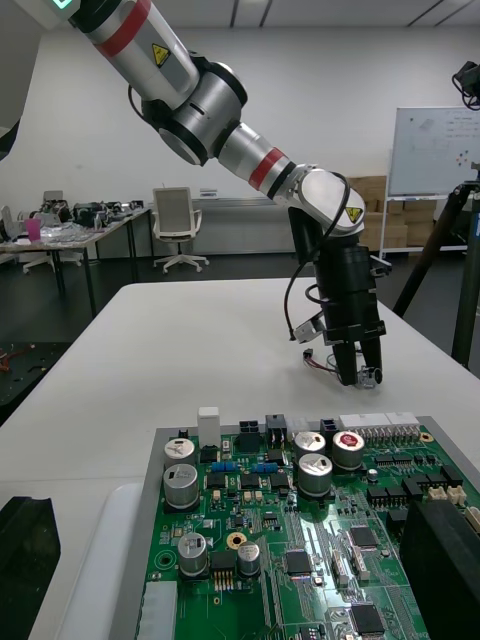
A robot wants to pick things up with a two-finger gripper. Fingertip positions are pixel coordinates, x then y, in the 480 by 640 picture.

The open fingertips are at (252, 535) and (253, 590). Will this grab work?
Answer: Yes

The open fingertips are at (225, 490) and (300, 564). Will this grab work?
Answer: No

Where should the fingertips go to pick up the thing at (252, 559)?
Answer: [[217, 521], [221, 611]]

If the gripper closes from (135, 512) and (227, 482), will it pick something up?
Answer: Yes

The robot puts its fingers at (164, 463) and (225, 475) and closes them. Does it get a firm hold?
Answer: No

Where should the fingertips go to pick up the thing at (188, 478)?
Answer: [[144, 499], [219, 487]]

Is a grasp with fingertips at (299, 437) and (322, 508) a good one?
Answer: Yes

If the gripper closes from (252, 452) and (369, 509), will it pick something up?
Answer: Yes

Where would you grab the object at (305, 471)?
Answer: [[268, 449], [350, 502]]

